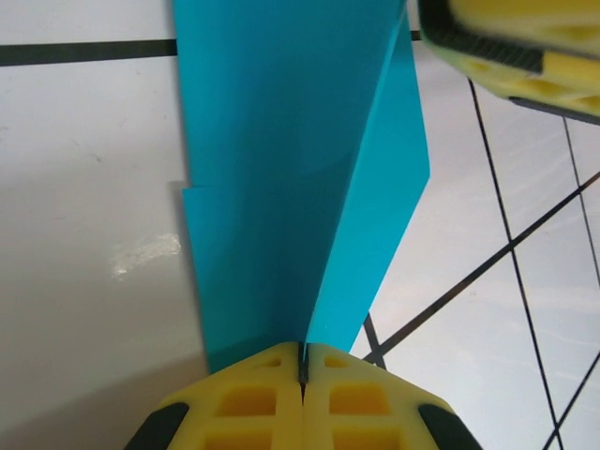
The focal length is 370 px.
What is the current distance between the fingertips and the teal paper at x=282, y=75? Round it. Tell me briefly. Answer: Something like 8 cm.
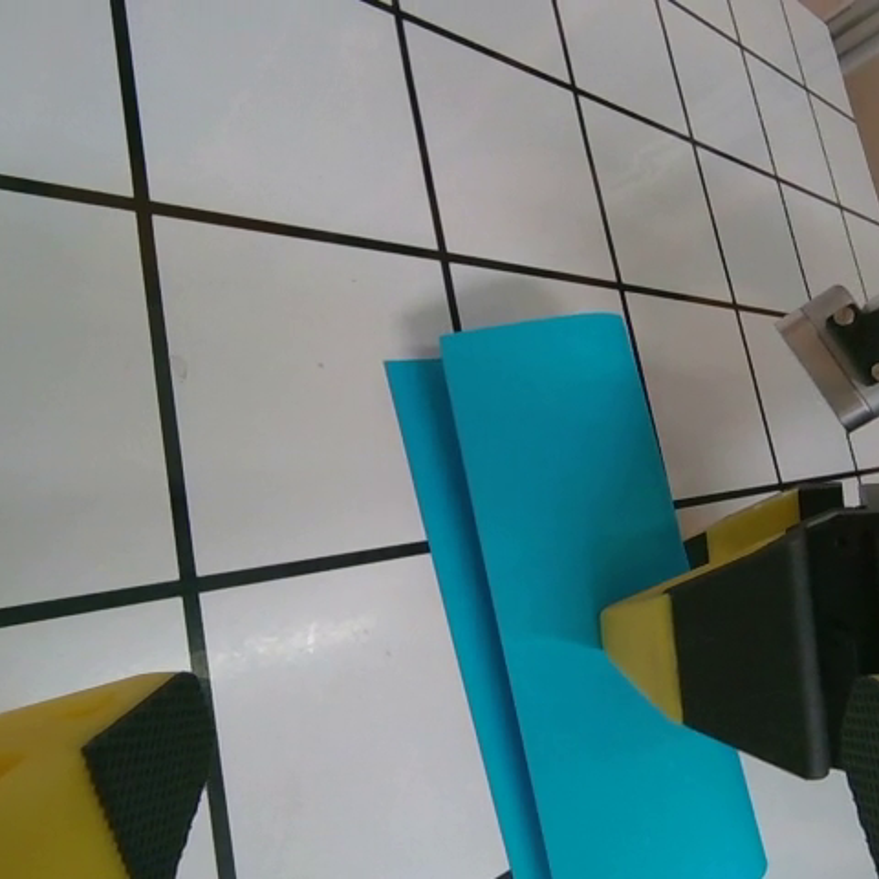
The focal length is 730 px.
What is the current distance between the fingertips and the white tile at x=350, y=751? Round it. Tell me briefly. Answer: Something like 12 cm.
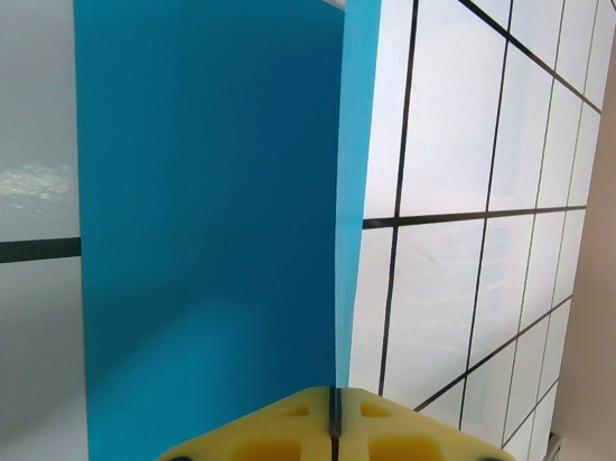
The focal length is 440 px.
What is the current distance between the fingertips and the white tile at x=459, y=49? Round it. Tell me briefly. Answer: Something like 18 cm.
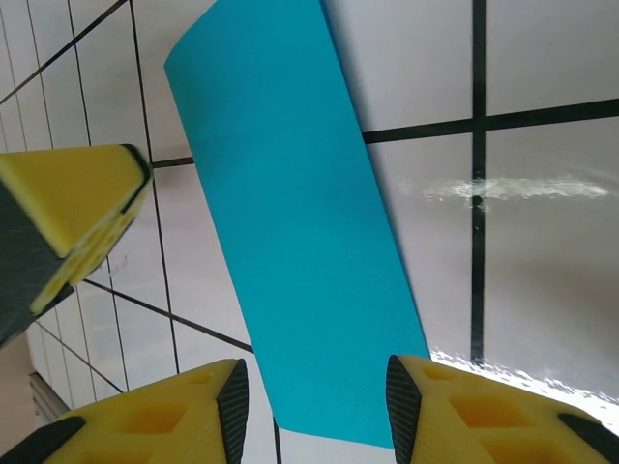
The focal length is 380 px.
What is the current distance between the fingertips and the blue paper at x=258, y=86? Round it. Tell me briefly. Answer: Something like 12 cm.
